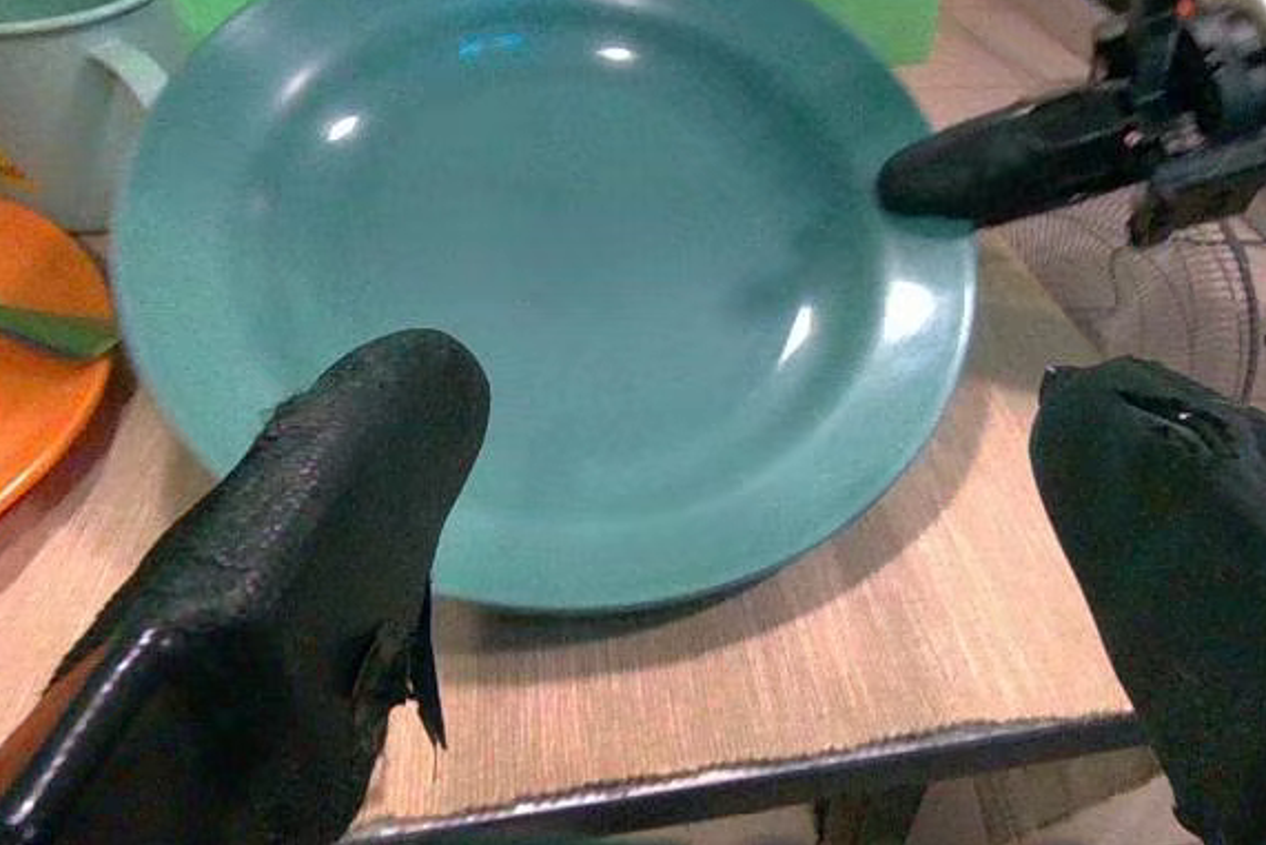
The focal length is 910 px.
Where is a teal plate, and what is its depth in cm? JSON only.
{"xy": [579, 149], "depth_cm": 28.1}
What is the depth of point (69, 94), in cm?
26.9
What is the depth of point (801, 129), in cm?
28.4
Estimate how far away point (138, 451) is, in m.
0.23
